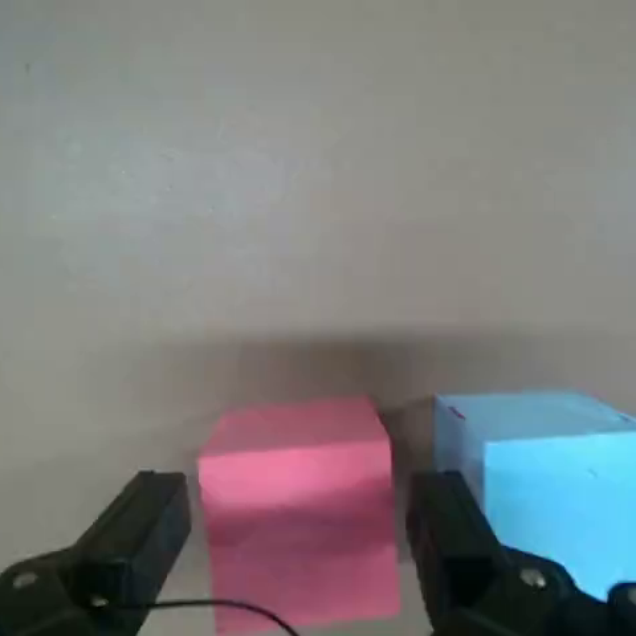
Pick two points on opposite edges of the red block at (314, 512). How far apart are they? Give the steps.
Actual size: about 5.7 cm
Edge pixels: (206, 525), (393, 504)
Size in pixels = sqrt((393 - 206)^2 + (525 - 504)^2) = 188 px
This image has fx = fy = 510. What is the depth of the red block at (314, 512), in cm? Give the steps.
Depth = focal length * actual size / size in pixels = 510 * 5.7 / 188 = 15.5 cm
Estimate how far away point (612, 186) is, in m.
0.22
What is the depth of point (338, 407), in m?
0.20
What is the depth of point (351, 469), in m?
0.15
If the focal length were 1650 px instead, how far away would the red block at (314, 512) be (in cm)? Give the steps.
Depth = focal length * actual size / size in pixels = 1650 * 5.7 / 188 = 50.0 cm
